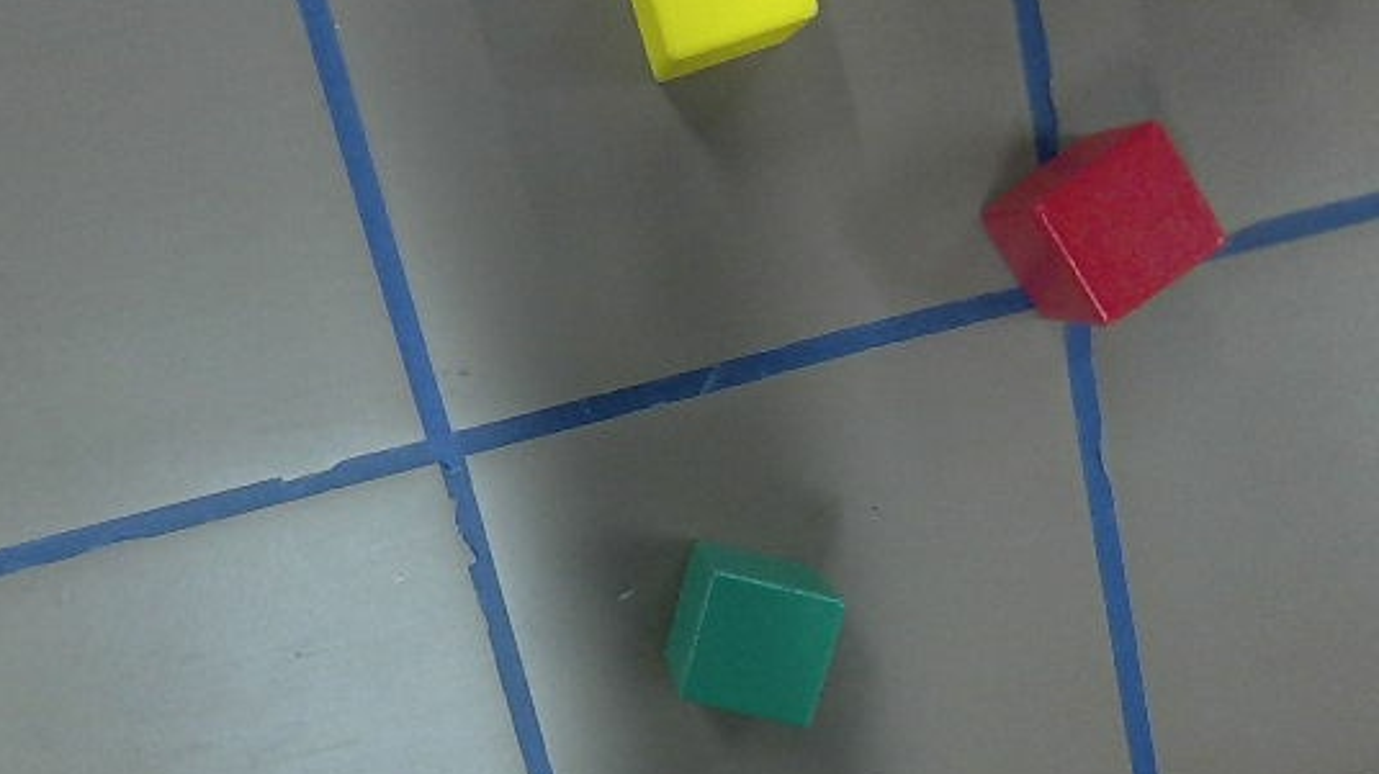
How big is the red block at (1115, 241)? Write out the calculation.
Real size ≈ 5.7 cm
Endpoints: (1060, 157), (1151, 294)
Apparent size = √((1151 − 1060)² + (294 − 157)²) = 164 px
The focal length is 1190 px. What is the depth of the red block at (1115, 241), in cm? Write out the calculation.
Distance from the camera = focal length × real size ÷ apparent size = 1190 × 5.7 ÷ 164 = 41.4 cm
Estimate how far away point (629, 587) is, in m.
0.46
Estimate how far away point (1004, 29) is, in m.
0.42
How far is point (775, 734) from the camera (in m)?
0.48
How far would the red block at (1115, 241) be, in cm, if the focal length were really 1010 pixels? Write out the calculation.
Distance from the camera = focal length × real size ÷ apparent size = 1010 × 5.7 ÷ 164 = 35.1 cm
